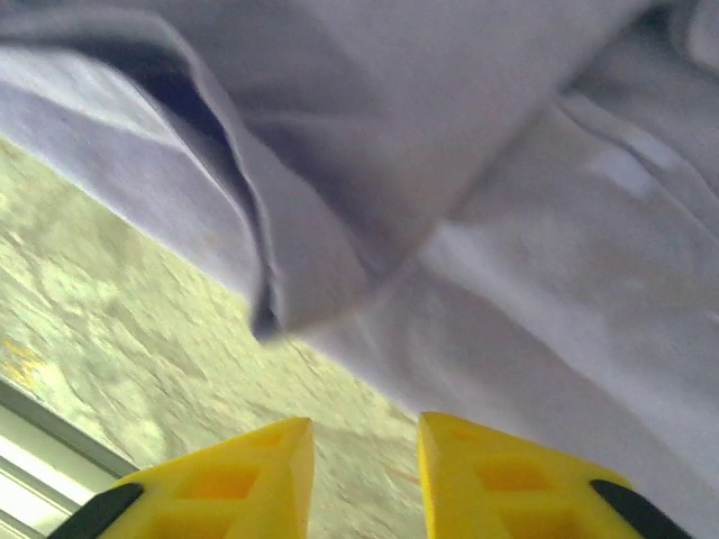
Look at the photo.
- the spot at pixel (145, 366) depth: 13.8 centimeters
- the spot at pixel (158, 298) depth: 12.9 centimeters
- the spot at pixel (508, 99) depth: 9.3 centimeters
- the spot at pixel (356, 66) depth: 9.7 centimeters
- the spot at pixel (133, 378) depth: 14.1 centimeters
- the spot at pixel (270, 201) depth: 9.3 centimeters
- the spot at pixel (140, 228) camera range: 11.7 centimeters
- Euclidean distance the spot at pixel (508, 99) to the spot at pixel (140, 228): 9.7 centimeters
